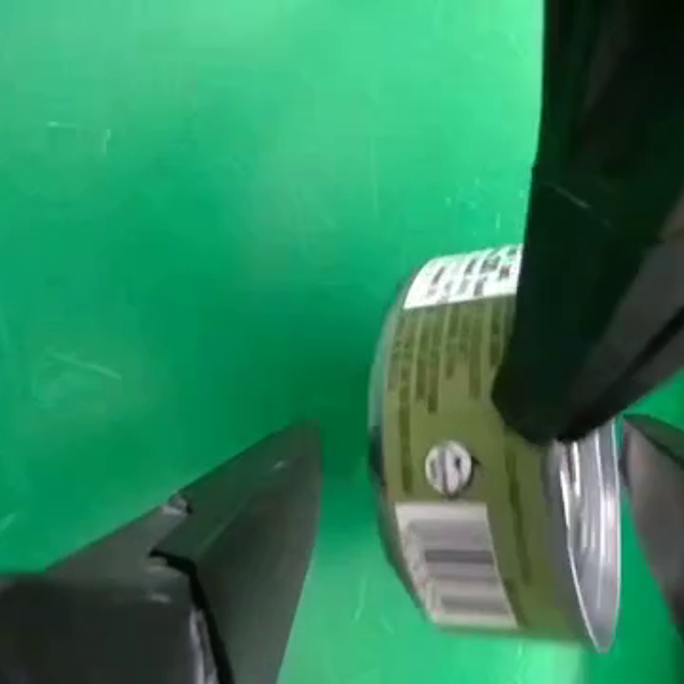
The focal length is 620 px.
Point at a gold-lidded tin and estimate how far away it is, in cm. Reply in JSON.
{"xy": [500, 523], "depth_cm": 11.0}
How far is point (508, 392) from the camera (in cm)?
10.5
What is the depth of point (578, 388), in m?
0.093
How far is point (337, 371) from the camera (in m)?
0.175
